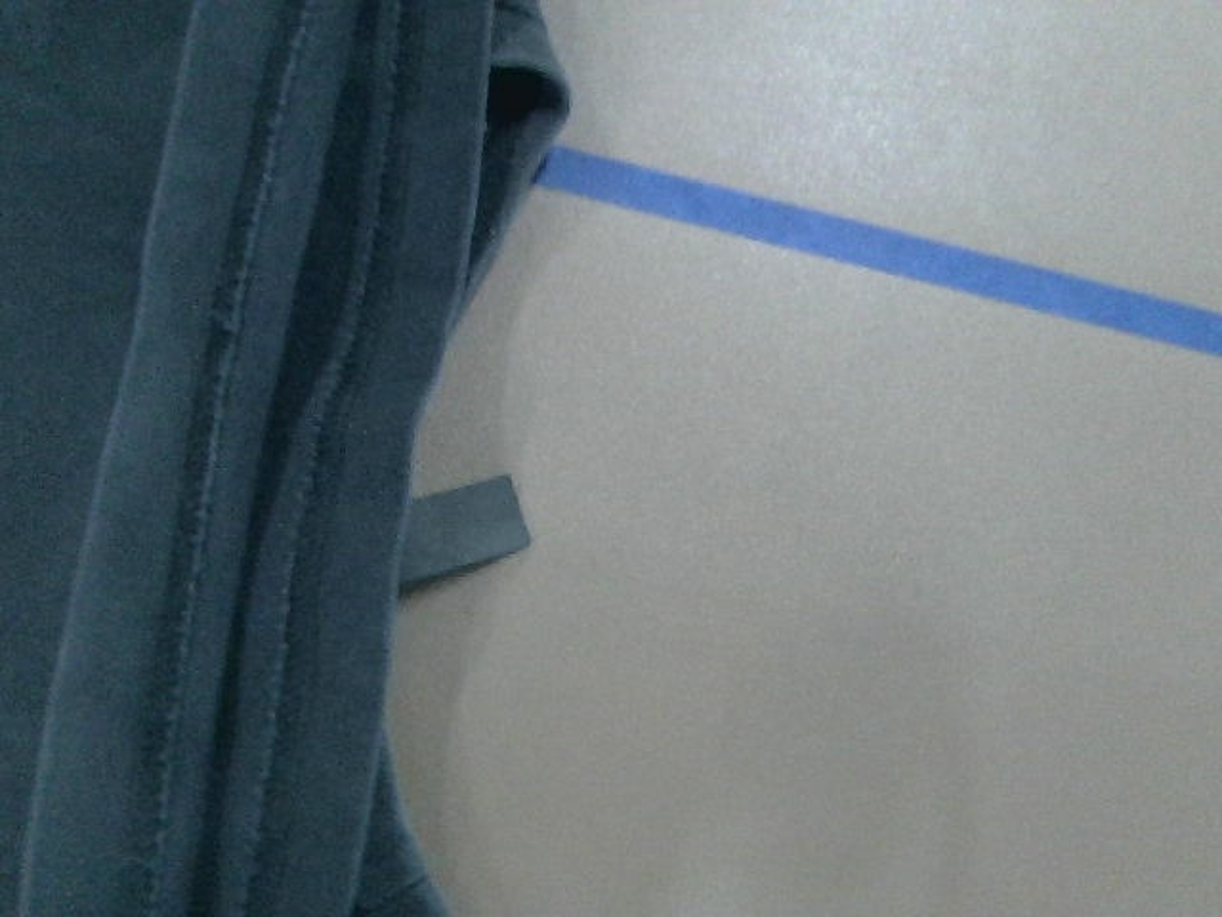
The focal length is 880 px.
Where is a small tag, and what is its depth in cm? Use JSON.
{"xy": [459, 532], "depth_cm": 18.3}
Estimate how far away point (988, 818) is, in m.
0.194
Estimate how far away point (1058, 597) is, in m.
0.199
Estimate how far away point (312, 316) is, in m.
0.181
